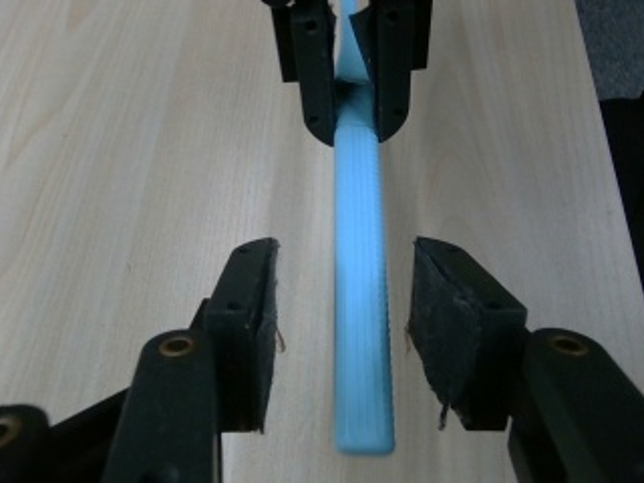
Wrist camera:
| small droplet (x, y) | Not in view. |
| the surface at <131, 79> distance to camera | 8.2 inches. |
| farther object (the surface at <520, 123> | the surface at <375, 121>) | The surface at <520, 123>. |
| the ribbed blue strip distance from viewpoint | 3.6 inches. |
